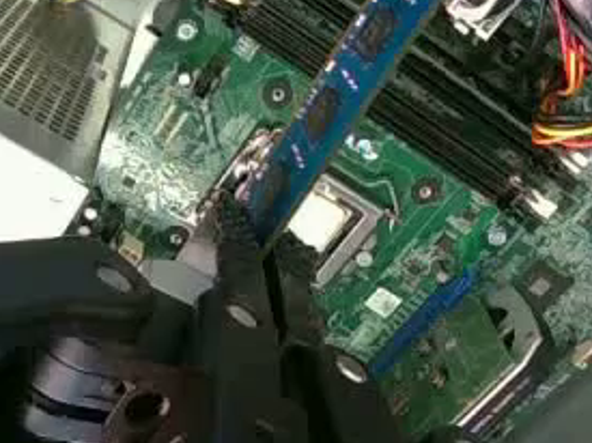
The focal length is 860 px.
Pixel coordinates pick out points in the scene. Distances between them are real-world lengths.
the spot at pixel (78, 136) ↔ the spot at pixel (412, 319) distance: 210 millimeters.
the spot at pixel (509, 54) ↔ the ram at (375, 22) distance: 179 millimeters.
the spot at pixel (534, 409) ↔ the spot at pixel (485, 237) distance: 102 millimeters.
the spot at pixel (537, 61) ↔ the spot at pixel (403, 349) distance: 134 millimeters.
